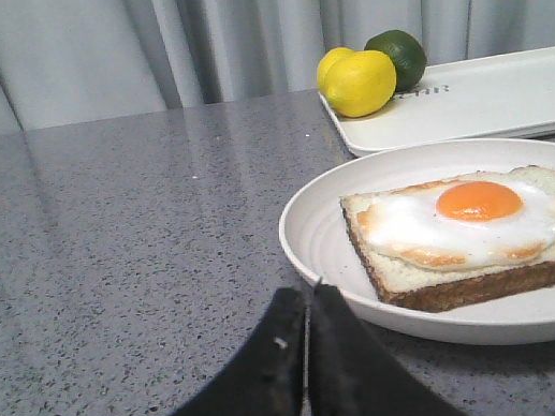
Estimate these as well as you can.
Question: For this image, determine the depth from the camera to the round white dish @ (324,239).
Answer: Roughly 303 millimetres.

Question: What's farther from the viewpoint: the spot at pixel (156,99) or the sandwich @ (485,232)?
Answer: The spot at pixel (156,99).

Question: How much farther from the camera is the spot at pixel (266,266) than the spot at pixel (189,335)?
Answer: Roughly 44 millimetres.

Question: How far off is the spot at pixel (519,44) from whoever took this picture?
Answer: Roughly 735 millimetres.

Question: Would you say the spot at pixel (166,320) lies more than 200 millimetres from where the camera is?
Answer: Yes.

